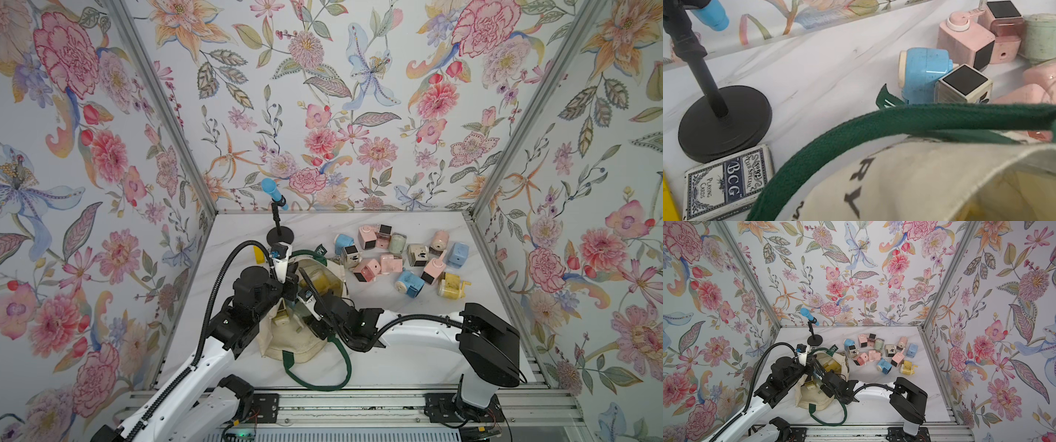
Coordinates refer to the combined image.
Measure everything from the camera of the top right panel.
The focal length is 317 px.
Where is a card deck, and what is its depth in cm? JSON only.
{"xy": [727, 186], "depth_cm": 34.5}
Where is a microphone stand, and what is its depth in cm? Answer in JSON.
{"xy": [724, 122], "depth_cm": 40.2}
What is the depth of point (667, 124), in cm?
42.0
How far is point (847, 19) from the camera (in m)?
0.618
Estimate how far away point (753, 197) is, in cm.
33.8
